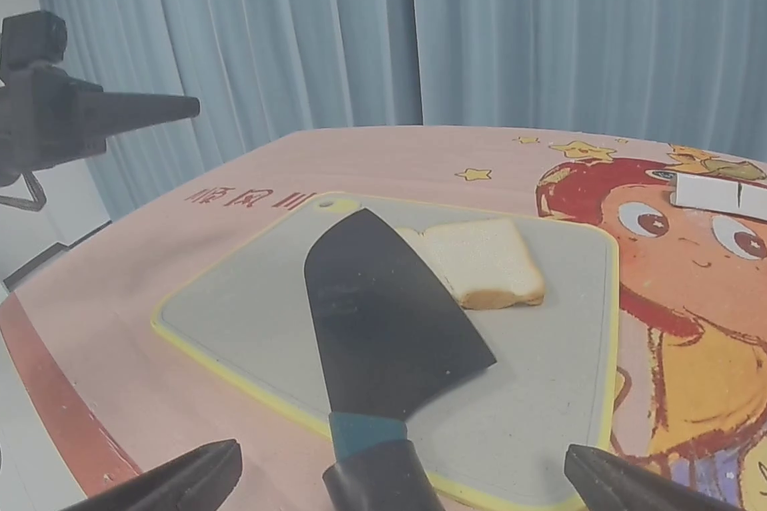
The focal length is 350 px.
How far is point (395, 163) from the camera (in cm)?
39.6
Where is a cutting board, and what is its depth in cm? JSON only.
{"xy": [493, 439], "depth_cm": 11.5}
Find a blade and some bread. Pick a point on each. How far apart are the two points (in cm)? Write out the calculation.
Blade: pixel (395, 340), depth ≈ 15.1 cm
Bread: pixel (483, 262), depth ≈ 18.7 cm
Offset across the image ≈ 6.0 cm
Depth offset = 18.7 - 15.1 = 3.6 cm
Total distance = √(offset across the image² + depth offset²) = √(6.0² + 3.6²) = 7.0 cm
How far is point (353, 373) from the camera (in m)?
0.141
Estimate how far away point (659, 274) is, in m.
0.183
